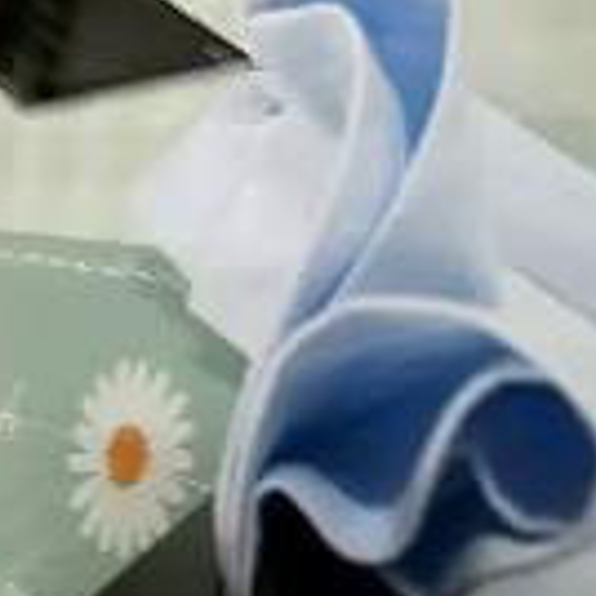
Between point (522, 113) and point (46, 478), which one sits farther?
point (46, 478)

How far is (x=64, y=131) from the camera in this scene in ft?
2.415

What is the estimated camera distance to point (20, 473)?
70.3 cm

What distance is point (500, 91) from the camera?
0.487 meters

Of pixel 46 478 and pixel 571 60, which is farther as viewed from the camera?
pixel 46 478

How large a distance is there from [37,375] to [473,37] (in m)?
0.383

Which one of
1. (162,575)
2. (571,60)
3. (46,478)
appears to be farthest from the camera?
(46,478)

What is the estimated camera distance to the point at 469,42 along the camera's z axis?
50.3cm

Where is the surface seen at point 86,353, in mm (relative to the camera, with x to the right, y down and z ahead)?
(-142, 37, 675)

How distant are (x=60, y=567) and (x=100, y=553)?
0.140 feet

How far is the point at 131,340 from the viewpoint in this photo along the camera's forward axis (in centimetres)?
64.7

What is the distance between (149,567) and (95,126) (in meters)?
0.594

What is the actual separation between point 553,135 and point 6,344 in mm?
442

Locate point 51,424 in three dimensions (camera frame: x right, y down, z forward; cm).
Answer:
(-16.9, 8.7, 68.8)

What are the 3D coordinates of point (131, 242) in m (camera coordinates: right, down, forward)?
(-0.109, -0.036, 0.663)

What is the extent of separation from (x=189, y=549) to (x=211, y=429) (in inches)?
16.78

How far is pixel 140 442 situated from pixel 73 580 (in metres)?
0.105

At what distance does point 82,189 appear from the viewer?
710 millimetres

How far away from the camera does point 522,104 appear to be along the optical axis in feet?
1.566

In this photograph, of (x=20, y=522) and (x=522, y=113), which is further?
(x=20, y=522)

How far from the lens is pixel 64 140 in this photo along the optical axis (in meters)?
0.734

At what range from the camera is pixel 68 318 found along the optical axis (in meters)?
0.695

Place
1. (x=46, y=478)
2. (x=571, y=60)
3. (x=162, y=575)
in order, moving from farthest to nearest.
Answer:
1. (x=46, y=478)
2. (x=571, y=60)
3. (x=162, y=575)
